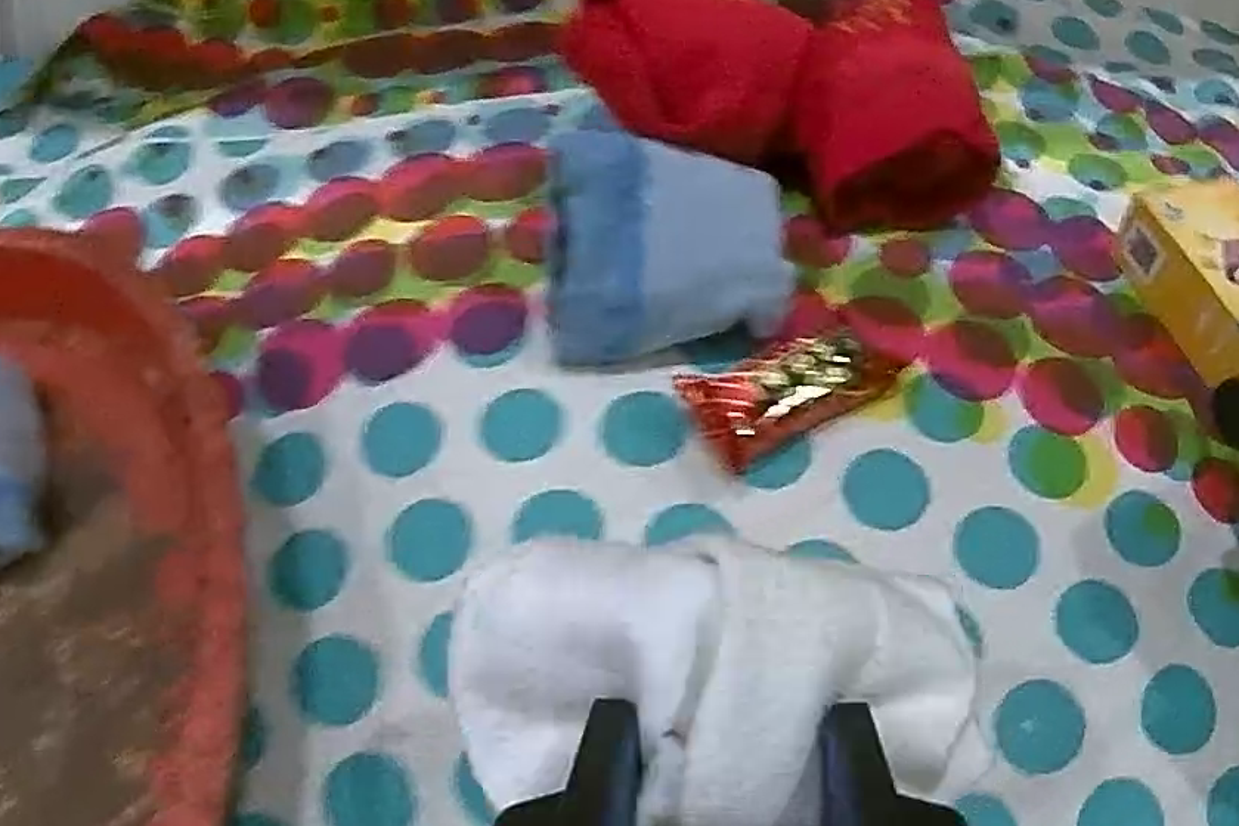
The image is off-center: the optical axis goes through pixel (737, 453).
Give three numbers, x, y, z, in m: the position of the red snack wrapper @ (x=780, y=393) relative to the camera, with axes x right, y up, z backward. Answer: [0.014, 0.023, -0.235]
